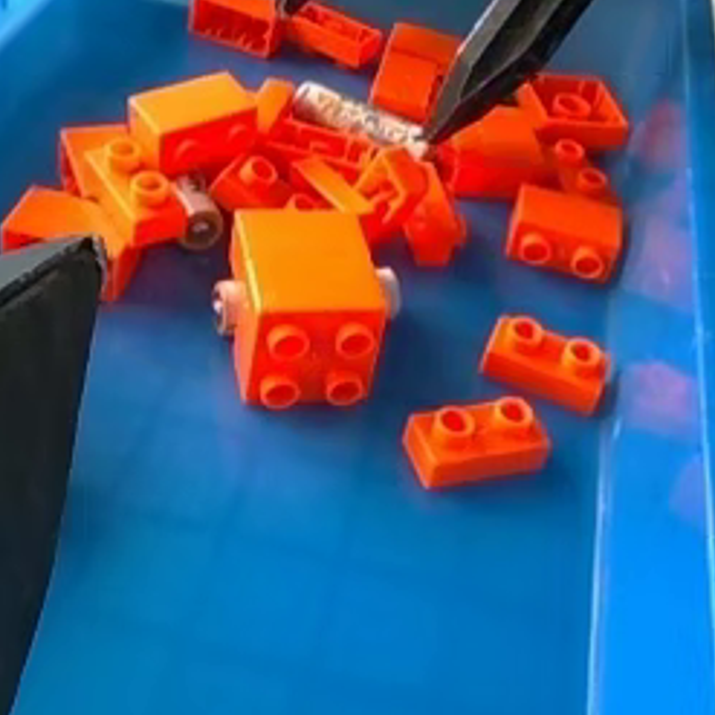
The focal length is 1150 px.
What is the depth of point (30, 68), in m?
0.36
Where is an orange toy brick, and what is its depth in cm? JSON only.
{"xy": [479, 444], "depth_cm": 25.7}
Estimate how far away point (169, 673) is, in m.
0.21
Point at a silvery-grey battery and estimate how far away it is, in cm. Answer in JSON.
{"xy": [322, 105], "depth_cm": 34.9}
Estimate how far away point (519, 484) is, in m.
0.26
